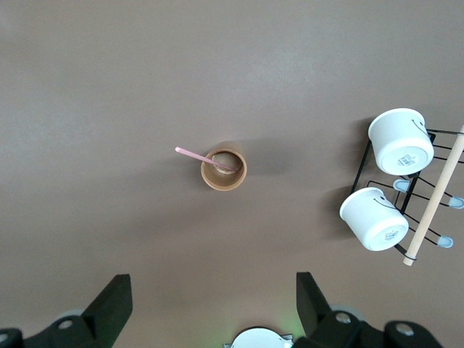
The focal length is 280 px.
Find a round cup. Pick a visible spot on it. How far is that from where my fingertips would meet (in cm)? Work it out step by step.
Where the fingertips would meet: at (215, 277), depth ≈ 16.4 cm
Round cup: at (403, 148), depth ≈ 45.5 cm
Ahead = object depth - fingertip depth = 45.5 - 16.4 = 29.1 cm
Right of the fingertips ≈ 28.8 cm
Down from the fingertips ≈ -10.3 cm
Straight-line distance = √(ahead² + right² + down²) = √(29.1² + 28.8² + (-10.3)²) = 42.2 cm
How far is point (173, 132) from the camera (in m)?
0.614
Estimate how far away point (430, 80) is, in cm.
57.3
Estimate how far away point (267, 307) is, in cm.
71.0
